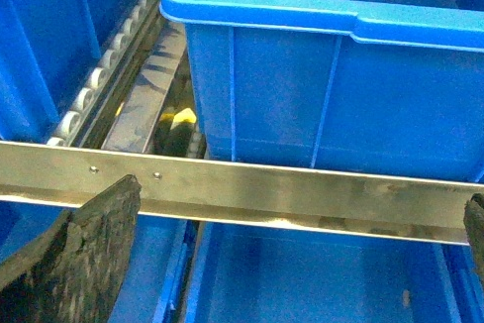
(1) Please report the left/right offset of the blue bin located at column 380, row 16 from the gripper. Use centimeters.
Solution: right 5.3 cm
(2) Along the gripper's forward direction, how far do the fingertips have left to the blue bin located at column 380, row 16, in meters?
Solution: 0.133 m
